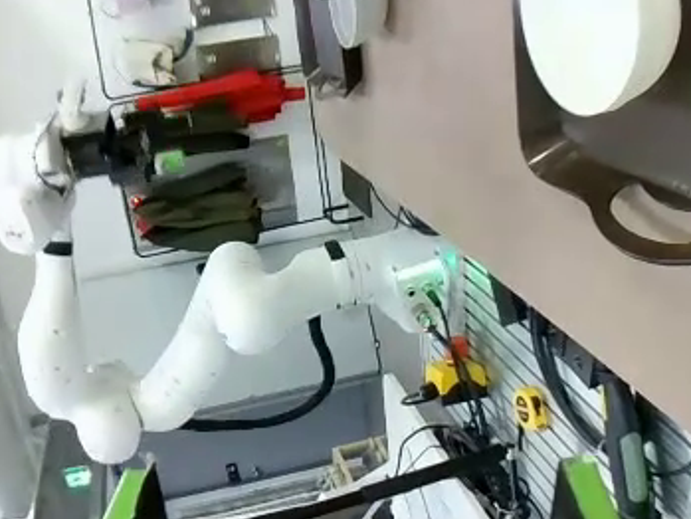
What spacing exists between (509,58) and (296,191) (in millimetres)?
4114

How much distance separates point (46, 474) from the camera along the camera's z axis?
13.078 ft

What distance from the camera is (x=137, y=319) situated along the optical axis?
4521 millimetres

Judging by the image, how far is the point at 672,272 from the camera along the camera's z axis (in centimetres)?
39.9

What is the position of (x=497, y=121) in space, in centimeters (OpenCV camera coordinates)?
(12.8, -11.6, 58.8)

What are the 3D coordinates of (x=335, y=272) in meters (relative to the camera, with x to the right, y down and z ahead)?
(-0.016, 0.020, 1.139)

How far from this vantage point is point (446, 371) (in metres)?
1.102

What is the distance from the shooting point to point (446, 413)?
1201 millimetres

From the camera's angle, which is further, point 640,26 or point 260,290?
point 260,290

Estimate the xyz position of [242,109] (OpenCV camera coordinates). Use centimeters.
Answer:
(-61.6, -89.8, 422.2)

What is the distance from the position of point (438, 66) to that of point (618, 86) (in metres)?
0.383

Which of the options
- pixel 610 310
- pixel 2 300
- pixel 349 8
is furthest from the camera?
pixel 2 300

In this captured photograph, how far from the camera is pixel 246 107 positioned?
4219 millimetres

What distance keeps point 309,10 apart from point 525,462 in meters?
0.782

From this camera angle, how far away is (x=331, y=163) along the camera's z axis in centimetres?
461.7

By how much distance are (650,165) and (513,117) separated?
17.7 centimetres

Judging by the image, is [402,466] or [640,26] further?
[402,466]

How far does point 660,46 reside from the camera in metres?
0.311

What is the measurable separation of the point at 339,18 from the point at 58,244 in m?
0.528

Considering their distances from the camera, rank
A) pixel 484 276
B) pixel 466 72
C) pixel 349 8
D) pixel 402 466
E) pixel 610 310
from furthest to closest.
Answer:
pixel 402 466
pixel 484 276
pixel 349 8
pixel 466 72
pixel 610 310

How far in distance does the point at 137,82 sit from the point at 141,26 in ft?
1.105

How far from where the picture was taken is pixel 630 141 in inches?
16.29

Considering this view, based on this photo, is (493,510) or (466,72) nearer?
(466,72)
